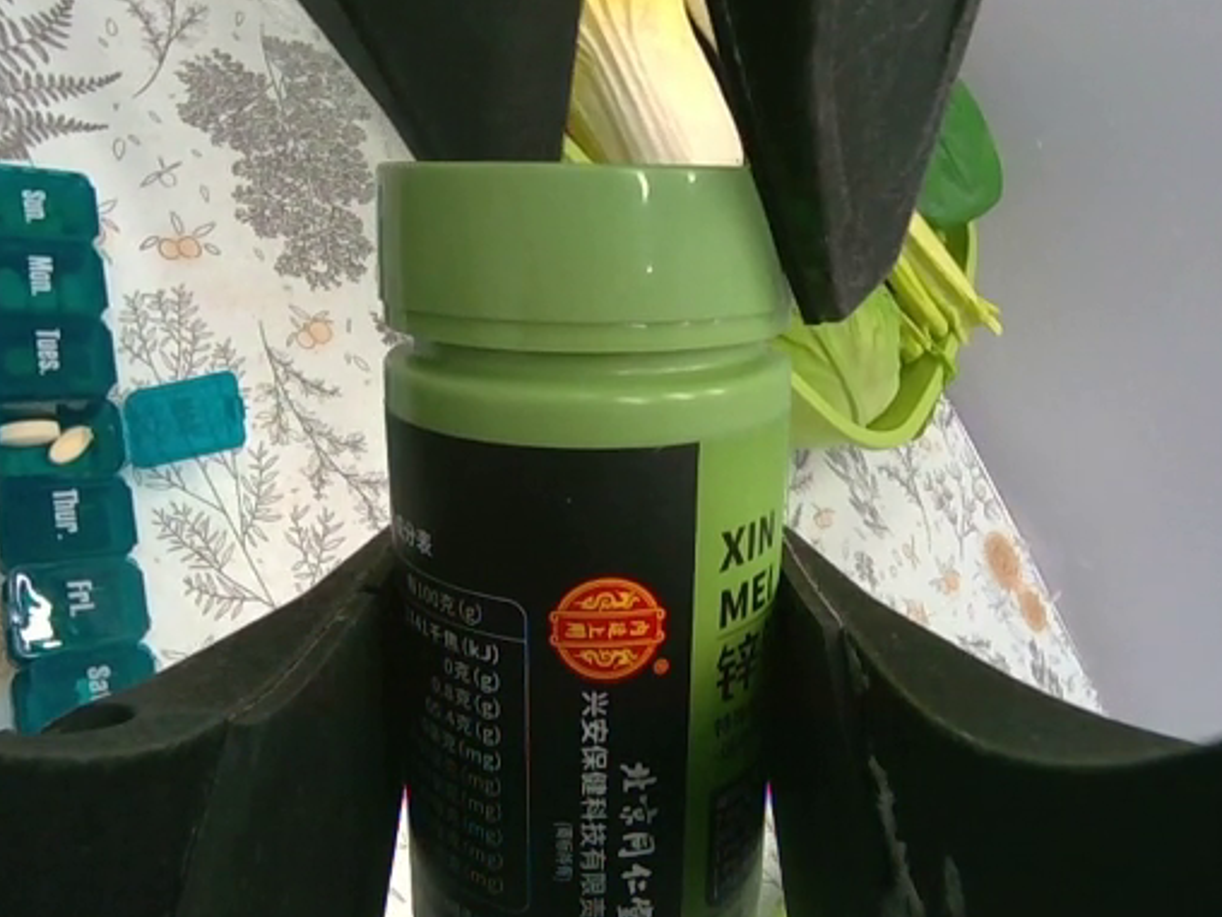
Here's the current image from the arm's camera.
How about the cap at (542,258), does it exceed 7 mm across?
yes
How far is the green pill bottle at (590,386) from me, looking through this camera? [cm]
9 cm
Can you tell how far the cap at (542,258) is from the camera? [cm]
9 cm
